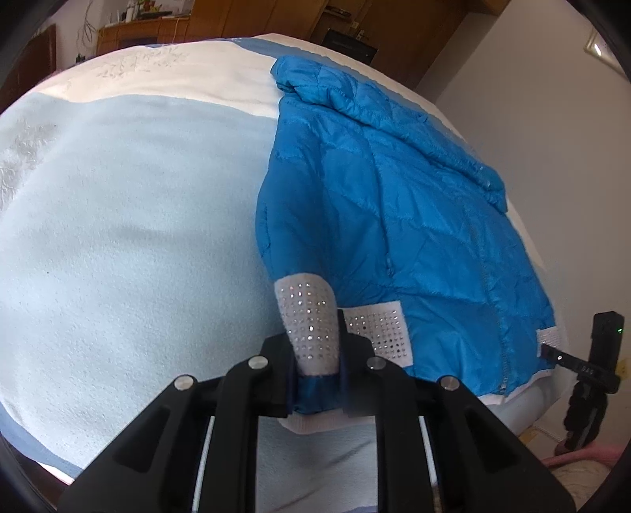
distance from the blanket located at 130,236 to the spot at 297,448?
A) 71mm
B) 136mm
B)
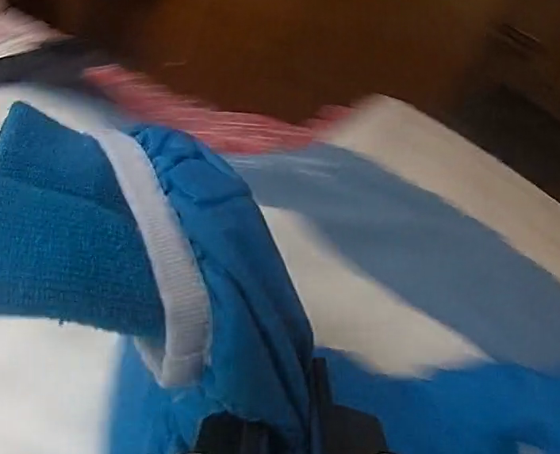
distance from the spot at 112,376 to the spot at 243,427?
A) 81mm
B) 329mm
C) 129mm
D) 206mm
D)
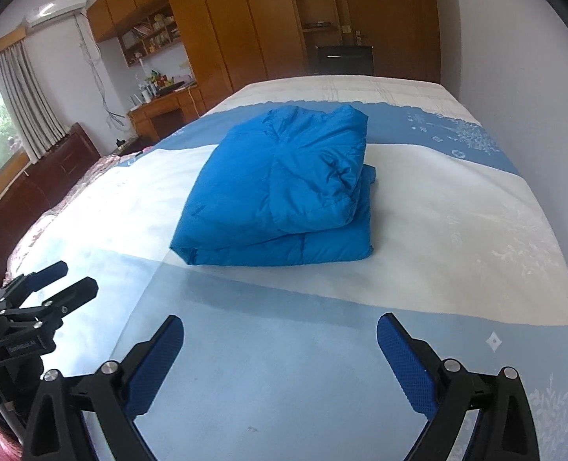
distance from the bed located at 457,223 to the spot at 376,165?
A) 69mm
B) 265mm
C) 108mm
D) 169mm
D)
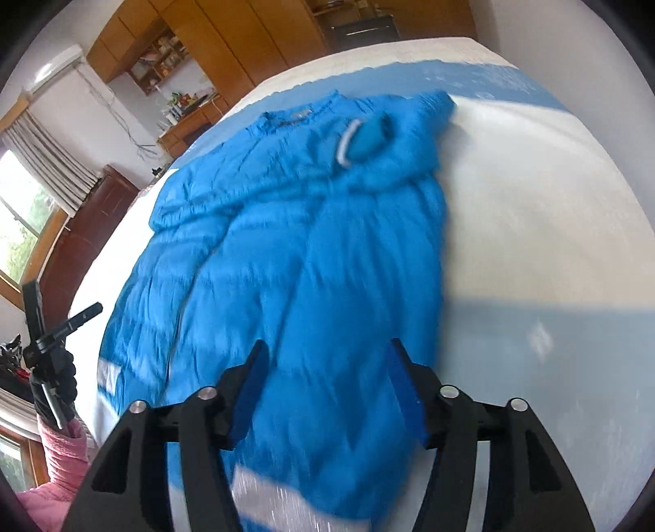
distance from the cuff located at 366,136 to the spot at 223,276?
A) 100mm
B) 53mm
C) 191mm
C)
